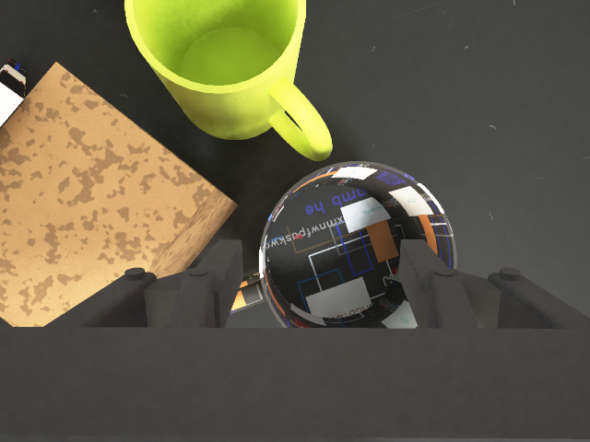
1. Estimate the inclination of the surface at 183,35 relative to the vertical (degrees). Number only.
0
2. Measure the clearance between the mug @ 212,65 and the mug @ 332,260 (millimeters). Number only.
6
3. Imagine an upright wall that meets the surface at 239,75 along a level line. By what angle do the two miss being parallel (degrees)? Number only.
90
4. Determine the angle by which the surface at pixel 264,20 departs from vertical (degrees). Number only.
0
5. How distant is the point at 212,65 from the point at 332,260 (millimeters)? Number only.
133
